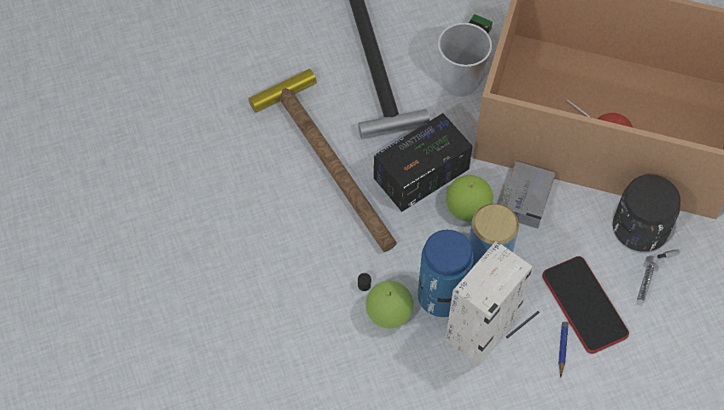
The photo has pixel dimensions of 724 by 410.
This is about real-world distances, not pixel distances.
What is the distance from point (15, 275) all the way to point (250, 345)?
369 millimetres

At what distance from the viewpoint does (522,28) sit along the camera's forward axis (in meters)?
2.019

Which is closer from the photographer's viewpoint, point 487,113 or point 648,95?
point 487,113

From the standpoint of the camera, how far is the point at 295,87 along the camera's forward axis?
6.442 ft

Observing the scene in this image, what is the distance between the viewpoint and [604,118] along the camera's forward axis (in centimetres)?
188.7

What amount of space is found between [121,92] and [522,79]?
0.647 m

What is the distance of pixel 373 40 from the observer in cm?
200.6

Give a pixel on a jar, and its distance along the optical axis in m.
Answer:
(646, 213), 1.768 m

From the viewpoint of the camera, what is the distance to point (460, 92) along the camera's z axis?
196.9 cm

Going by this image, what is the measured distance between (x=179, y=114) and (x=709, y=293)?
33.79 inches

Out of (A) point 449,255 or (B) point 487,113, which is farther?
(B) point 487,113

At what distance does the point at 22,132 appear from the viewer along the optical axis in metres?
1.945

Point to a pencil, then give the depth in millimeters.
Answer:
(563, 346), 1759 millimeters

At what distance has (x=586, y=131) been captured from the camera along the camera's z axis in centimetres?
177.4

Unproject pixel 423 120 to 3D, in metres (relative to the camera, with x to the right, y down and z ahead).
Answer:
(0.096, -0.133, 1.932)

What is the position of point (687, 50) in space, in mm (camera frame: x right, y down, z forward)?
(514, -243, 1948)

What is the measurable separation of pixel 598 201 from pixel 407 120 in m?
0.320

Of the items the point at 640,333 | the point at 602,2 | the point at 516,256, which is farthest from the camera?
the point at 602,2

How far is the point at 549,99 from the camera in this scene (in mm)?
1975
